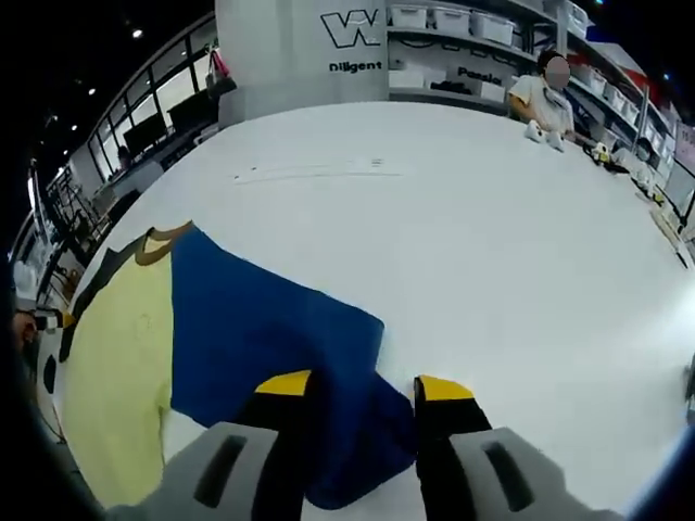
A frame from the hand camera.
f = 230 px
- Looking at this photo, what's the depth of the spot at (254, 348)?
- approximately 128 mm
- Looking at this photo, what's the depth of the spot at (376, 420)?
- approximately 97 mm
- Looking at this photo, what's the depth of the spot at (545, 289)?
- approximately 149 mm
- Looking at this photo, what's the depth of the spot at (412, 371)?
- approximately 126 mm
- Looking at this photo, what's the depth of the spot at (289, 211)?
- approximately 235 mm
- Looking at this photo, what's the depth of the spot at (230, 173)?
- approximately 338 mm
